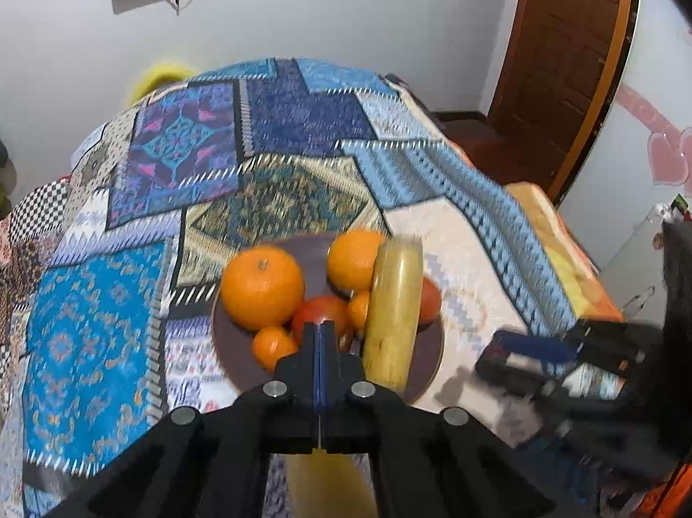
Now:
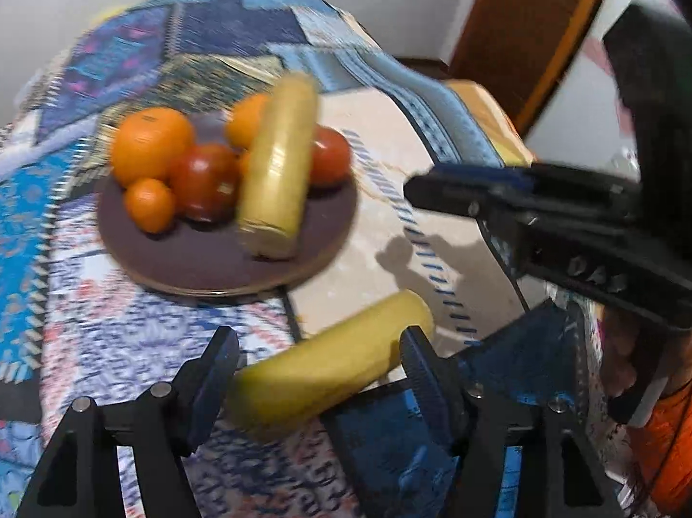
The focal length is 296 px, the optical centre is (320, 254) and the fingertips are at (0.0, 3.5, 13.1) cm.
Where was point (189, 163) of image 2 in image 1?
[312, 320]
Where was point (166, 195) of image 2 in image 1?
[291, 345]
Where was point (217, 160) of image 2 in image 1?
[337, 318]
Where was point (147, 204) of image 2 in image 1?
[273, 353]
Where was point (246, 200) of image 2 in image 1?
[372, 364]
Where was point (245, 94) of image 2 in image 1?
[329, 208]
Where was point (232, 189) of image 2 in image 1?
[348, 339]
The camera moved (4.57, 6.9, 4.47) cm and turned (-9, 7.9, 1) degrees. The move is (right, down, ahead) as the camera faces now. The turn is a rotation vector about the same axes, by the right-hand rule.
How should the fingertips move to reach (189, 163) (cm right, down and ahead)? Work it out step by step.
Same point in image 1: (312, 320)
Lens distortion: too large to triangulate
Estimated depth ≈ 16.0 cm
Right of the camera ≈ -7.9 cm
Down from the camera ≈ -5.5 cm
From the fingertips = (right, down, depth) − fingertips = (-7.9, -5.5, 16.0) − (0.0, 3.5, 13.1) = (-7.9, -9.0, 2.9) cm
Is that point where the fingertips would close? no
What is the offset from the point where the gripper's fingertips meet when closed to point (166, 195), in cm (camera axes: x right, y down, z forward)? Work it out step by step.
Same point in image 1: (291, 345)
Lens distortion: too large to triangulate
Estimated depth ≈ 16.0 cm
Right of the camera ≈ -9.3 cm
Down from the camera ≈ -3.6 cm
From the fingertips = (right, down, depth) − fingertips = (-9.3, -3.6, 16.0) − (0.0, 3.5, 13.1) = (-9.3, -7.1, 2.9) cm
Is that point where the fingertips would close? no
